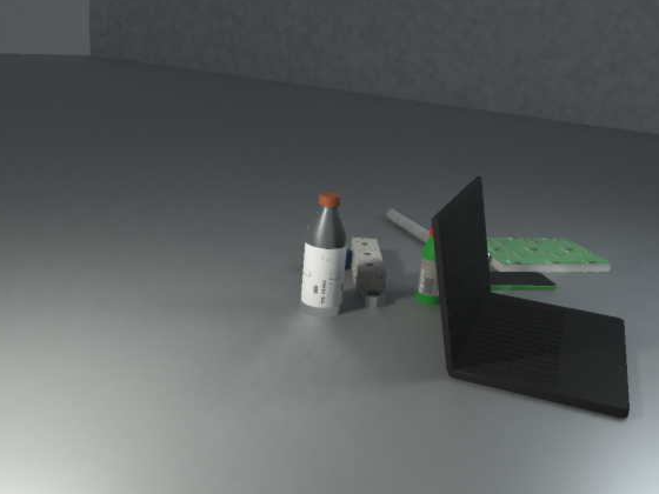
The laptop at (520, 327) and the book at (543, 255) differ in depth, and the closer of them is the laptop.
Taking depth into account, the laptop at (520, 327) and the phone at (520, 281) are 22.8 centimetres apart.
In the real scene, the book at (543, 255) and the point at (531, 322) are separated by 35.1 centimetres, point to point.
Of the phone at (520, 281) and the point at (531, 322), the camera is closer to the point at (531, 322).
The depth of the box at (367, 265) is 115.5 centimetres.
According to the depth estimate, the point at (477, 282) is 104.7 centimetres from the camera.
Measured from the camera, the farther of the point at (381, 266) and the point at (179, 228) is the point at (179, 228).
